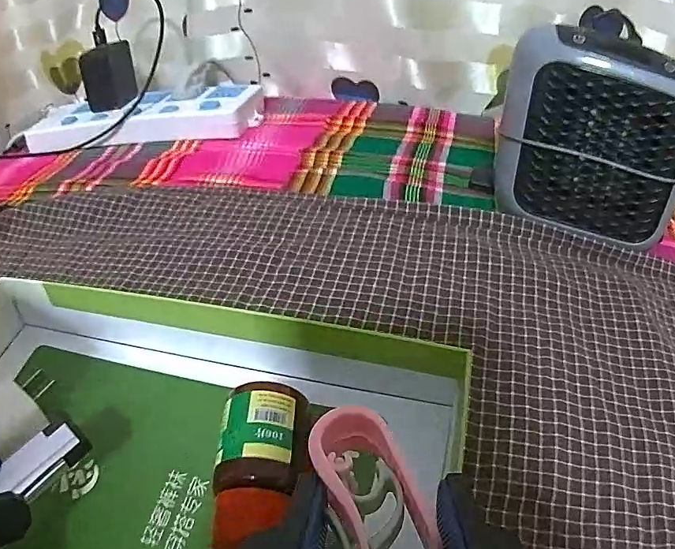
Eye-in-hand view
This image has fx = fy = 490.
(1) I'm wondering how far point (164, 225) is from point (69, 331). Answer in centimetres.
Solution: About 9.9cm.
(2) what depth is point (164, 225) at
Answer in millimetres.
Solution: About 300mm.
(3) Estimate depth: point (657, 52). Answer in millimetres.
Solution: About 208mm.
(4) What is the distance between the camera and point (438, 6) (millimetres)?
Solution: About 375mm.
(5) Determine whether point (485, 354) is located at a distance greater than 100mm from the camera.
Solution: Yes.
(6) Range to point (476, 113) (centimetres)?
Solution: About 43.8cm.
